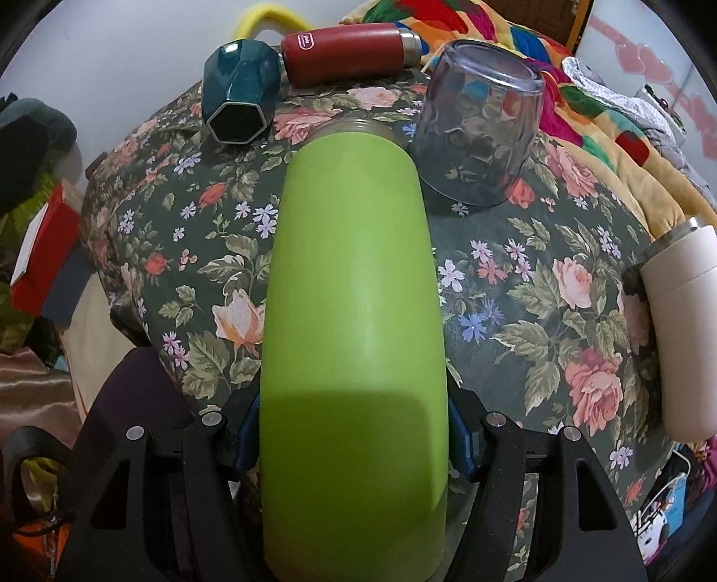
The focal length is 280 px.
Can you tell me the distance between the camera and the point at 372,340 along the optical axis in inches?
2.80

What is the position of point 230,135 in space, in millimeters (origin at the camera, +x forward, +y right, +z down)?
(163, -87, -116)

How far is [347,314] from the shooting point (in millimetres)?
73

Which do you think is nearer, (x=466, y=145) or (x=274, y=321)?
(x=274, y=321)

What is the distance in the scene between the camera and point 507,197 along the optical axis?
0.144 meters

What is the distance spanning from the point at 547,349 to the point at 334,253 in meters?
0.120

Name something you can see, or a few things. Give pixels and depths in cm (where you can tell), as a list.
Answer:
- floral bedspread [516,287]: 12.8 cm
- lime green cup [354,314]: 7.3 cm
- purple glass [480,121]

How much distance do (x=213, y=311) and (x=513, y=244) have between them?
171 mm

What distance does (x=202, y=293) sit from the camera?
0.141 meters

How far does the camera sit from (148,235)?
0.530ft

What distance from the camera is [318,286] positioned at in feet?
0.252

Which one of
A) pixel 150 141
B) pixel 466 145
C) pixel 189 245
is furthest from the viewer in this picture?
pixel 150 141

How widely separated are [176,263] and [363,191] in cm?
13.1

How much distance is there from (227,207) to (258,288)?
6.5cm

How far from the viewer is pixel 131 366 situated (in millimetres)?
217

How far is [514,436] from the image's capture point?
64 millimetres

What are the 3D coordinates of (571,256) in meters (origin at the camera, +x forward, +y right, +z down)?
(0.130, 0.138, -0.025)

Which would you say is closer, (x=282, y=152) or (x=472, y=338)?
(x=472, y=338)
